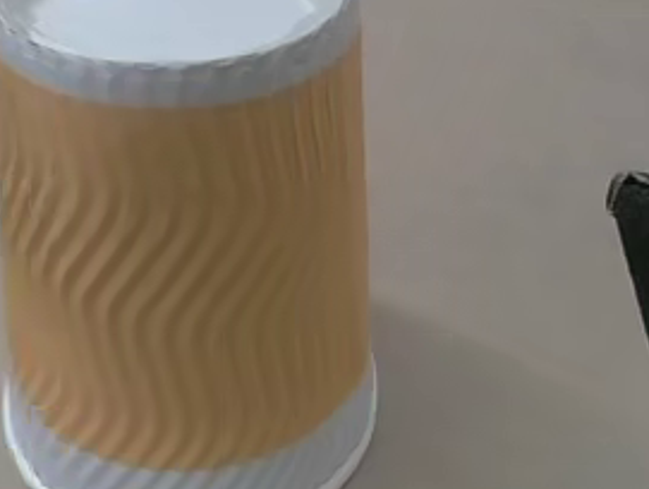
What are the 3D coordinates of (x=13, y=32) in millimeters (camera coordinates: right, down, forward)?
(-42, -29, 124)

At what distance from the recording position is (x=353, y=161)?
15.1cm

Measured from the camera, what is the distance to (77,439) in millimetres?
154

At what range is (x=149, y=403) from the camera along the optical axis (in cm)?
14.7

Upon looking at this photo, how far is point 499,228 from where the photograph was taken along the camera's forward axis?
222 millimetres

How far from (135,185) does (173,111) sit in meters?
0.012

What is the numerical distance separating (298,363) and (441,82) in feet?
0.451

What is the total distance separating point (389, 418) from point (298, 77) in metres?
0.077

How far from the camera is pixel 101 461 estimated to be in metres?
0.154

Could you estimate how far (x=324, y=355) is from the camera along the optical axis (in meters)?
0.159

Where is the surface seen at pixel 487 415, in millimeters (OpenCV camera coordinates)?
(30, 31, 183)

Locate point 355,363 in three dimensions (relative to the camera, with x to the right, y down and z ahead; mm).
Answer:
(5, 20, 170)

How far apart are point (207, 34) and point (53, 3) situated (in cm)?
2.5

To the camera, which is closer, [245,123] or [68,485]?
[245,123]

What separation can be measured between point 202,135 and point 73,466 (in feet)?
0.215

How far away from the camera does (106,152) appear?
0.408 feet

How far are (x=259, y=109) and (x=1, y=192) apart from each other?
44mm

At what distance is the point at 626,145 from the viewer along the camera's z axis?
24.9cm

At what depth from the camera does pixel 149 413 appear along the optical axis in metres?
0.148
